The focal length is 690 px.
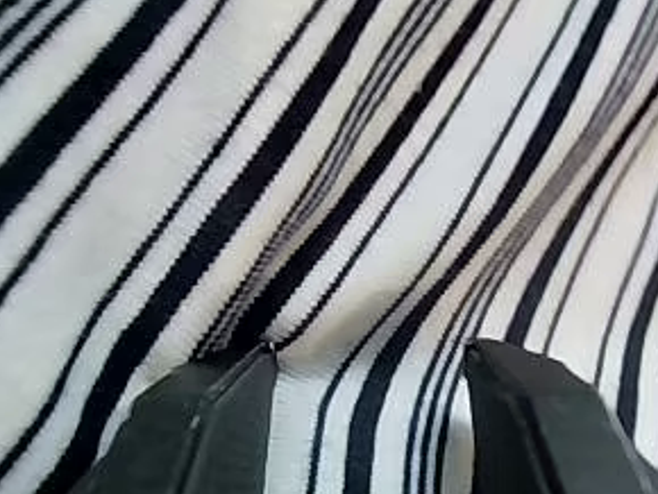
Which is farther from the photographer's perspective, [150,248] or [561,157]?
[561,157]

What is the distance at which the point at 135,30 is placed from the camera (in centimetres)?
8.8

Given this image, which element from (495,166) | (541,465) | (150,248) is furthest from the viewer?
(495,166)

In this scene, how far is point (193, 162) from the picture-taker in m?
0.090

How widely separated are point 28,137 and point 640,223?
120mm

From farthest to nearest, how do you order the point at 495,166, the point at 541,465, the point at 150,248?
the point at 495,166 → the point at 150,248 → the point at 541,465

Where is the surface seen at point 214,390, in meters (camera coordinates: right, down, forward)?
(-0.013, 0.016, 0.076)

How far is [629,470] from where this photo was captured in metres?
0.062

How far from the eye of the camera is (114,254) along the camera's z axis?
8.5cm

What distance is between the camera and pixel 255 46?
9.4 centimetres

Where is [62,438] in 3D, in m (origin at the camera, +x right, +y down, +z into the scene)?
(-0.031, 0.022, 0.080)

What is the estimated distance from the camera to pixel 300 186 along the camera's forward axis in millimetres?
98

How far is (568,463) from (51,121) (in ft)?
0.218

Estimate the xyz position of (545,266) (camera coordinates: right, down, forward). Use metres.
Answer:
(0.042, 0.004, 0.132)

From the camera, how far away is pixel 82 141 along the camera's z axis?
0.083 meters

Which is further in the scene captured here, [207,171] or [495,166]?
[495,166]

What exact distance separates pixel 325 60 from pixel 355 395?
0.050 m

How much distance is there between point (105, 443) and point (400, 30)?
0.234 ft

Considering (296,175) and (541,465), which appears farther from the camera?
(296,175)

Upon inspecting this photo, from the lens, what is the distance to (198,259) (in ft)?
0.297

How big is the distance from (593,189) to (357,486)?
3.09 inches

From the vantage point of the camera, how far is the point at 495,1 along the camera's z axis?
0.390 ft

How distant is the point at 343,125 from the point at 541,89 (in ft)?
0.147
